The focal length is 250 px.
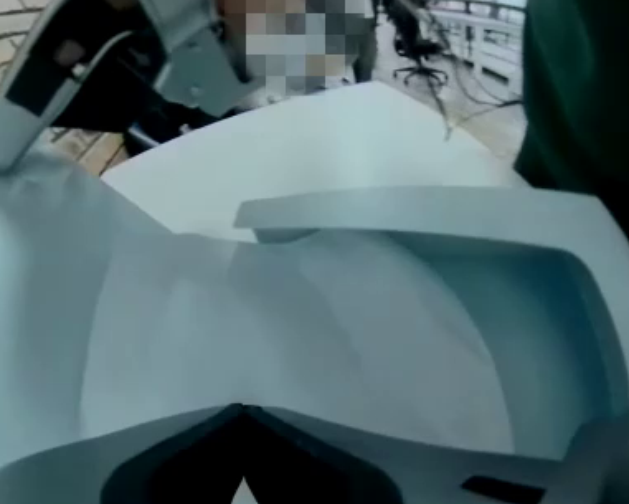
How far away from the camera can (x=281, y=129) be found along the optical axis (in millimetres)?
351

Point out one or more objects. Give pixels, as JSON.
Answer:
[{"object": "sheet", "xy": [281, 349]}]

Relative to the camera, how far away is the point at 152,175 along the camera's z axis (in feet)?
1.09

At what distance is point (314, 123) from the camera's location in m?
0.35

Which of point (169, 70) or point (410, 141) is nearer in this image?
point (169, 70)

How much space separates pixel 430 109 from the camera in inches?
13.65

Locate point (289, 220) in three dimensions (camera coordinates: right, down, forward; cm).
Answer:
(-1.3, -1.7, 13.9)

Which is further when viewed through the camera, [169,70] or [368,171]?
[368,171]

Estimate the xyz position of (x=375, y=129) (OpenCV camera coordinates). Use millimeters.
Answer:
(81, -152, 316)

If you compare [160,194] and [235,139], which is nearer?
[160,194]

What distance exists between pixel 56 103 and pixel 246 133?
12.79 inches

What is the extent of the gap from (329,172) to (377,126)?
122mm

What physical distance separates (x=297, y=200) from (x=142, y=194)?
277 mm

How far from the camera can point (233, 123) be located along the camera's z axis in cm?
41.5

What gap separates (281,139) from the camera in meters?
0.33

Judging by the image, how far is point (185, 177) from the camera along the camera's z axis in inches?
11.88

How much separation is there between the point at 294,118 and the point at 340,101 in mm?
85

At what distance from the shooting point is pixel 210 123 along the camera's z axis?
1.784 feet
